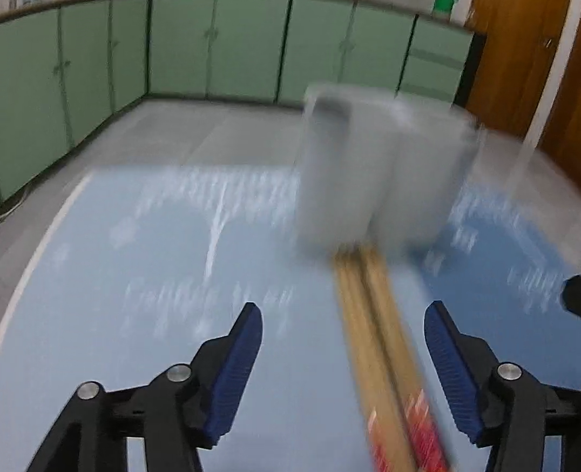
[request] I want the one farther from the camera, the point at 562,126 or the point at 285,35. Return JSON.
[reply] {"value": "point at 562,126"}
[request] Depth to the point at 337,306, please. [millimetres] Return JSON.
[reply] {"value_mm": 245}
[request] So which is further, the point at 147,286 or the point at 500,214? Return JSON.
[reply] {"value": "point at 500,214"}
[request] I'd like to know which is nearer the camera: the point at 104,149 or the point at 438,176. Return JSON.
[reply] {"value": "point at 438,176"}
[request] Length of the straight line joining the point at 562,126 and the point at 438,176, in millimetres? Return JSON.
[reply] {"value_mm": 2890}
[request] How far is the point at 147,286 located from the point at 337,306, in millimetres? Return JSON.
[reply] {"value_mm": 149}
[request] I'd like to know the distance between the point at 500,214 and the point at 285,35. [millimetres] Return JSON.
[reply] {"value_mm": 1794}
